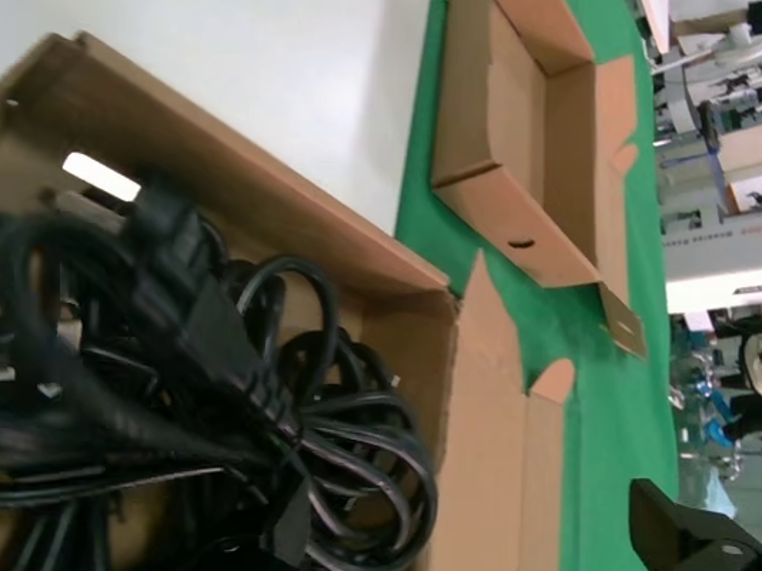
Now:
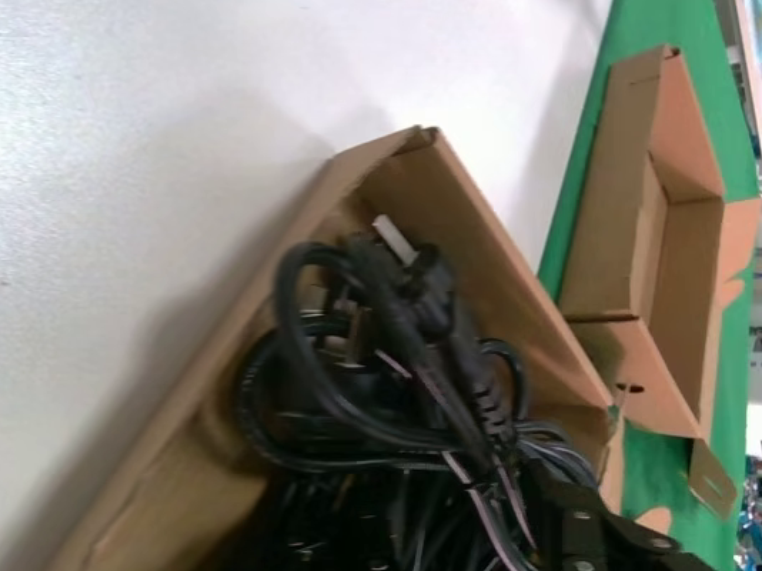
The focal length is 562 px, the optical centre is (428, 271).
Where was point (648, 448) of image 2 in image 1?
[560, 305]
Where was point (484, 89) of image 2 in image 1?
out of view
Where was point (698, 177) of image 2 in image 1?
[565, 44]
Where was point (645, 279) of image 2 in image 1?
[532, 149]
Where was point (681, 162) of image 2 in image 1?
[545, 30]
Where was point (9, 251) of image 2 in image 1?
out of view
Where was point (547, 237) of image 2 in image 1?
[412, 112]
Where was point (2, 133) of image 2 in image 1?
out of view
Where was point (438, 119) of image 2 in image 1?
[265, 0]
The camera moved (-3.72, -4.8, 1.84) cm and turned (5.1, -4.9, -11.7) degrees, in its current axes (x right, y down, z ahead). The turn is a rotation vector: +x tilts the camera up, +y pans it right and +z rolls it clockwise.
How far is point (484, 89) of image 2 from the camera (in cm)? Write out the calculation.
In image 1: out of view, so can't triangulate
Depth by eye ~ 32.2 cm
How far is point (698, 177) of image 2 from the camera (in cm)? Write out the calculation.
In image 1: (565, 44)
Lens distortion: small
With the camera's turn undone = (565, 44) rotated by (-5.1, 4.9, 11.7) degrees = (651, 131)
Shift in x = 651 - 698 = -47 px
Pixels from centre = 651 - 428 = 223 px
Depth = (focal length * move right - pixels from centre * move ahead) / shift = (562 * (-3.72) - 223 * 1.84) / (-47) = (-2090.64 - 410.32) / (-47) = -2500.96 / (-47) = 53.2 cm
